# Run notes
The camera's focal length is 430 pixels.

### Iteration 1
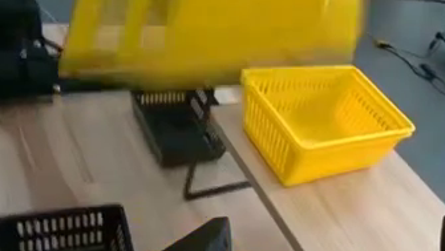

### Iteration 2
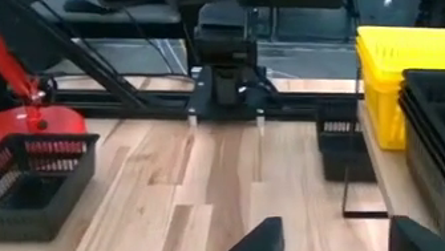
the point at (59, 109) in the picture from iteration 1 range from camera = 0.65 m
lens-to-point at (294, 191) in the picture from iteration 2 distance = 0.54 m
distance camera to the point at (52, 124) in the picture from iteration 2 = 0.67 m
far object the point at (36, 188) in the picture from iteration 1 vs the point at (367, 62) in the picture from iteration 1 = The point at (367, 62) in the picture from iteration 1
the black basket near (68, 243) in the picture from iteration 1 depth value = 0.47 m
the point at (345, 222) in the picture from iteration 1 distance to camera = 0.39 m
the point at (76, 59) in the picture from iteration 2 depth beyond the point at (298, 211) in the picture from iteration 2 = 0.21 m
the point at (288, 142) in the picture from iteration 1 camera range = 0.38 m
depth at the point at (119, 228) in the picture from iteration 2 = 0.50 m
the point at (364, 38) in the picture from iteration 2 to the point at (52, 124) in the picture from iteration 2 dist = 0.48 m
